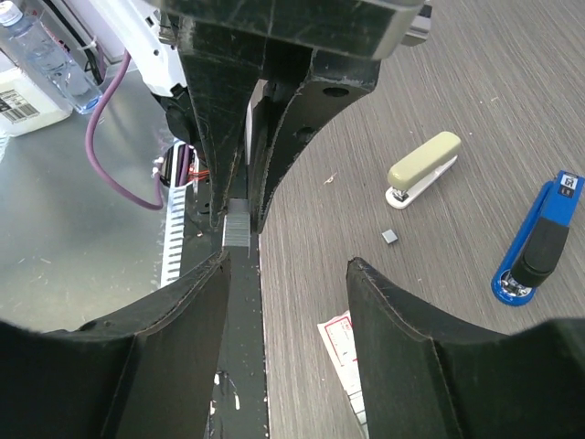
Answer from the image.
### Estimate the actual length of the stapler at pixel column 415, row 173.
Around 105 mm

